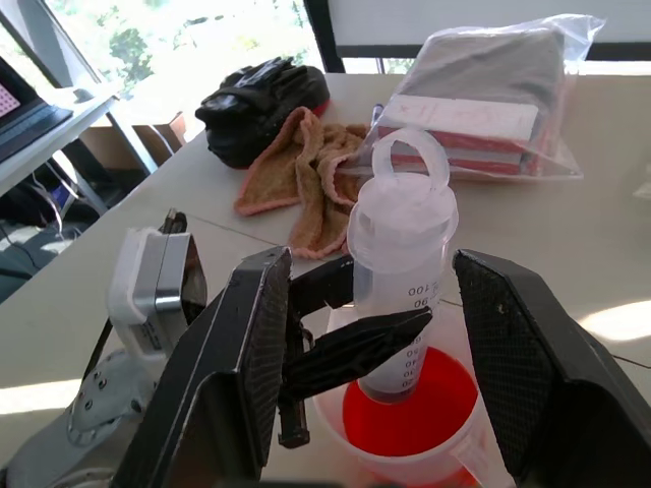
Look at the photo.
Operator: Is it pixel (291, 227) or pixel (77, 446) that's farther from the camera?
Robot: pixel (291, 227)
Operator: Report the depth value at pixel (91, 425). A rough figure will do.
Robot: approx. 20 cm
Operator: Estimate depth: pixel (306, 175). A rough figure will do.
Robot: approx. 50 cm
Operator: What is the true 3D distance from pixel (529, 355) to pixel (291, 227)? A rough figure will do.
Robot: approx. 43 cm
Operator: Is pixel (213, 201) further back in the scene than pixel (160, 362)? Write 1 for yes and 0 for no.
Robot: 1
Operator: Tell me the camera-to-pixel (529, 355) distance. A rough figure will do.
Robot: approx. 7 cm
